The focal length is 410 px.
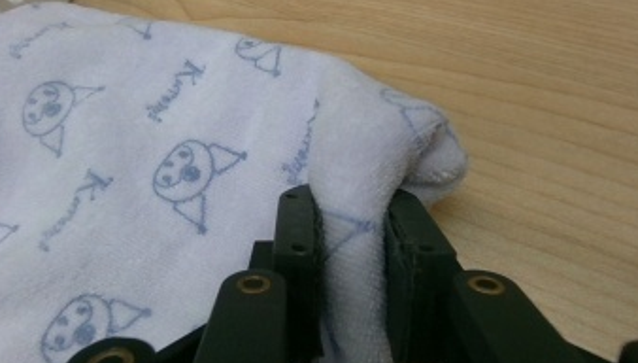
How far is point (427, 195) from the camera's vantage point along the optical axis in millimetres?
98

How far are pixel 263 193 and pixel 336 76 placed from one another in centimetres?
3.4

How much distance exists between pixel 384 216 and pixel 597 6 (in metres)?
0.125

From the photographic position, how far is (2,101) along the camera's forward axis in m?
0.132

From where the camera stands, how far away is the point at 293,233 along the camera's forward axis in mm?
75

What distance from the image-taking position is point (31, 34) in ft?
0.490

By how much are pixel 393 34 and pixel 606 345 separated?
12.0 cm

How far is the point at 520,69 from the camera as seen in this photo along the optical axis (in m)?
0.140

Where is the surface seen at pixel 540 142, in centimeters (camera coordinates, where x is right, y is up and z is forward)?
(6.7, 1.2, 12.6)

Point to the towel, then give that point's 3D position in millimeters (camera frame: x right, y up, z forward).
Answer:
(99, 184), at (-59, -1, 108)

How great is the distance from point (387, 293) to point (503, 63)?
102 millimetres

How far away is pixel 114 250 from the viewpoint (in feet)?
0.319

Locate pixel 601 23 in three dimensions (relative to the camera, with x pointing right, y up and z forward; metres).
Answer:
(0.095, 0.053, 0.142)

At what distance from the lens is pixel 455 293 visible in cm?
6.6

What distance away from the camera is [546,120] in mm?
129

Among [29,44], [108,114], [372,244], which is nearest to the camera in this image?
[372,244]

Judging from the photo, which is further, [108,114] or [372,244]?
[108,114]
